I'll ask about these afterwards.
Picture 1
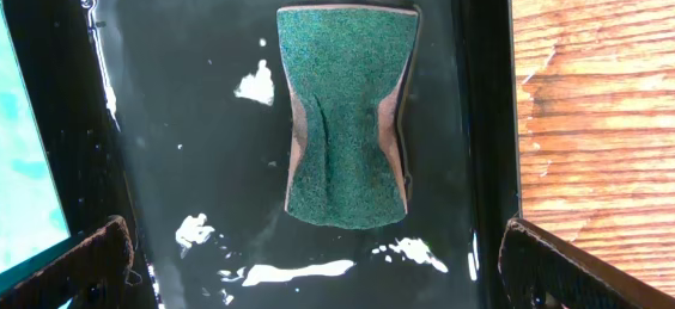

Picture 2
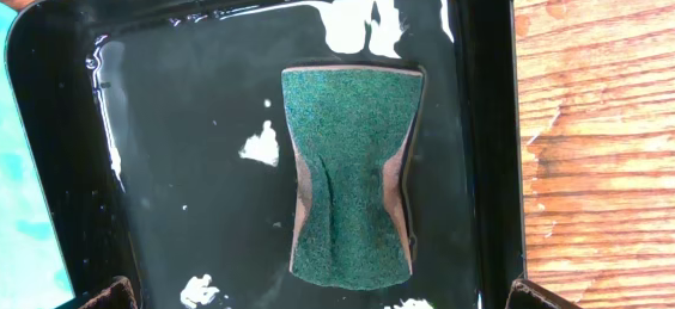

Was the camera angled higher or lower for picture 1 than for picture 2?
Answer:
lower
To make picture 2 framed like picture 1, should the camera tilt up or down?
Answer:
down
